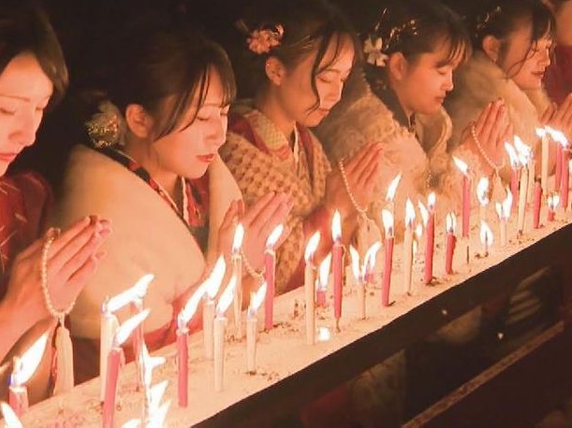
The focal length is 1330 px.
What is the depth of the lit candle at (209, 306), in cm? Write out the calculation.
Endpoints: (219, 256), (203, 355)
Real size: about 26.4 cm
Size in pixels = sqrt((219 - 203)^2 + (355 - 256)^2) = 100 px
Depth = focal length * real size / size in pixels = 1330 * 26.4 / 100 = 351.1 cm
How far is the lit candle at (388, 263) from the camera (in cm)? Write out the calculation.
Endpoints: (388, 210), (387, 306)
Real size: about 28.5 cm
Size in pixels = sqrt((388 - 387)^2 + (306 - 210)^2) = 96 px
Depth = focal length * real size / size in pixels = 1330 * 28.5 / 96 = 394.8 cm
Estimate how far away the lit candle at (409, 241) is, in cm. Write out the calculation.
Endpoints: (410, 200), (407, 295)
Real size: about 30.0 cm
Size in pixels = sqrt((410 - 407)^2 + (295 - 200)^2) = 95 px
Depth = focal length * real size / size in pixels = 1330 * 30.0 / 95 = 420.0 cm
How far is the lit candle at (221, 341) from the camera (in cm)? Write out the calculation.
Endpoints: (230, 279), (216, 391)
Real size: about 28.3 cm
Size in pixels = sqrt((230 - 216)^2 + (391 - 279)^2) = 113 px
Depth = focal length * real size / size in pixels = 1330 * 28.3 / 113 = 333.1 cm
